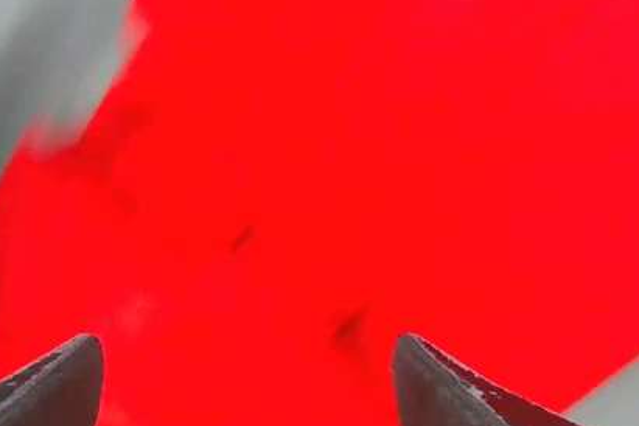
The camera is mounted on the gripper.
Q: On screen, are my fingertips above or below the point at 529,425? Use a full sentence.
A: In the 2D image, the fingertips are above the point at 529,425.
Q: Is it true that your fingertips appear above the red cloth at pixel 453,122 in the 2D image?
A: No.
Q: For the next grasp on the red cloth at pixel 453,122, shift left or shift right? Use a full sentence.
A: With respect to the fingers, the red cloth at pixel 453,122 is located on the right.
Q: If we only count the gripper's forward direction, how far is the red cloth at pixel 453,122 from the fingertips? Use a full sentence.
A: The forward distance from the fingertips along the approach axis to the red cloth at pixel 453,122 is 12.0 centimetres.
